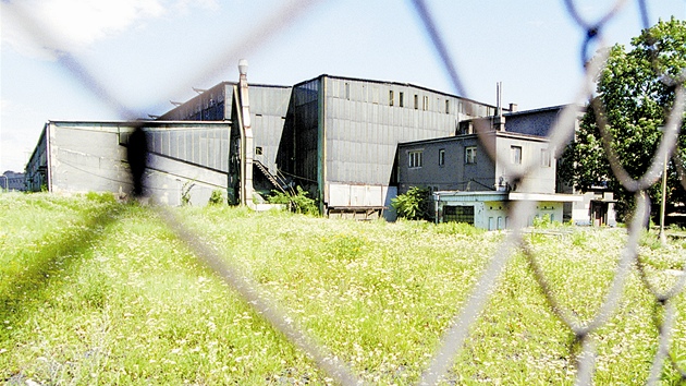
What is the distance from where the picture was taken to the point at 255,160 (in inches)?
821

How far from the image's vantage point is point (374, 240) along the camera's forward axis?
407 inches

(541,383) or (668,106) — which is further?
(668,106)

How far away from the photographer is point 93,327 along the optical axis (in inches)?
162

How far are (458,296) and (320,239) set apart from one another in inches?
171

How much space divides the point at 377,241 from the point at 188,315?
20.9ft

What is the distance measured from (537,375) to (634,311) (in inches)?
111

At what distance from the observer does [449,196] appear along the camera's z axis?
19.4 metres

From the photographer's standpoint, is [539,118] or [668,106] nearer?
[668,106]

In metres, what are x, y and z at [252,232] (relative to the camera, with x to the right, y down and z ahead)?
(-1.94, 0.85, 9.66)

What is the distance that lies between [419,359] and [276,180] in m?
17.8

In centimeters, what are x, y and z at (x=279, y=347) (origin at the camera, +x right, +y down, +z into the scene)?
(-57, 137, 405)

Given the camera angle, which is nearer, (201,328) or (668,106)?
(201,328)

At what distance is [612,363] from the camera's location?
12.6ft

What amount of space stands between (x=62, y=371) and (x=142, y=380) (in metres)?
0.54

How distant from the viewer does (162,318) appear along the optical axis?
4340 mm

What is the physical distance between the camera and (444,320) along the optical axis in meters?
5.01

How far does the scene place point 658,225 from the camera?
20.8 m

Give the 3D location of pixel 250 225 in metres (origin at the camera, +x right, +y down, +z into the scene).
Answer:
(-2.23, 0.78, 10.99)

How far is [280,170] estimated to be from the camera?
21.4m

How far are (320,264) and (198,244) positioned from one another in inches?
275

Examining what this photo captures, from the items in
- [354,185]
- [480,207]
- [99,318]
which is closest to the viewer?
[99,318]

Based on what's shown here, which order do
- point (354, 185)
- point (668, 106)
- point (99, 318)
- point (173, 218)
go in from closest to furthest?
point (173, 218)
point (99, 318)
point (668, 106)
point (354, 185)
